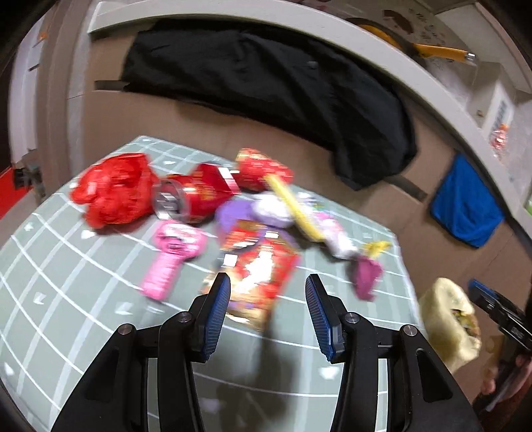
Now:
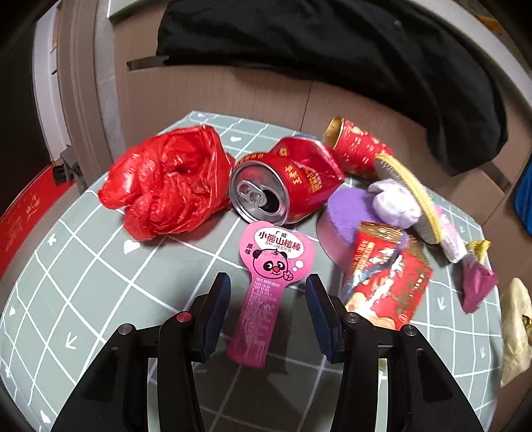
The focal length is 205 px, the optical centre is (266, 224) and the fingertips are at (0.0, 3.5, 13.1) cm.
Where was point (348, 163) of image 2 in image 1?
[247, 182]
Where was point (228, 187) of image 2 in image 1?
[152, 196]
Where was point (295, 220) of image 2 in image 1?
[194, 219]
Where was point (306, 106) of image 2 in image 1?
[229, 136]
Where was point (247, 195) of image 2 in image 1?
[162, 202]
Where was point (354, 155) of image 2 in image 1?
[252, 175]
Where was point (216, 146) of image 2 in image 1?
[148, 168]
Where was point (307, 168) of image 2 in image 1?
[206, 185]
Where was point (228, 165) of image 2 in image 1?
[154, 182]
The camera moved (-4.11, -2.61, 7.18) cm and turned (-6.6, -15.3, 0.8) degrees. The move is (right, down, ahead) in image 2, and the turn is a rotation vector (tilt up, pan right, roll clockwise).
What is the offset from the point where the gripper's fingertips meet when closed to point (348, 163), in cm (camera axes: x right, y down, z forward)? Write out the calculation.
Match in image 1: (247, 182)
Lens distortion: too large to triangulate
Estimated depth ≈ 21.1 cm
Right of the camera ≈ 9.2 cm
Down from the camera ≈ -6.9 cm
From the fingertips = (right, down, depth) − fingertips = (9.2, -6.9, 21.1) − (0.0, 3.5, 13.1) = (9.2, -10.4, 8.0) cm
Would the fingertips close on that exact spot? no
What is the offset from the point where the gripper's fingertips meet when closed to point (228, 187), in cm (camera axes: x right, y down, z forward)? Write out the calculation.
Match in image 1: (152, 196)
Lens distortion: too large to triangulate
Estimated depth ≈ 14.9 cm
Right of the camera = (x − centre x) × depth / focal length = (228 − 266) × 14.9 / 205 = -2.8 cm
Down from the camera = (y − centre y) × depth / focal length = (187 − 224) × 14.9 / 205 = -2.7 cm
From the fingertips = (right, down, depth) − fingertips = (-2.8, -2.7, 14.9) − (0.0, 3.5, 13.1) = (-2.8, -6.2, 1.8) cm
Would the fingertips close on that exact spot? no
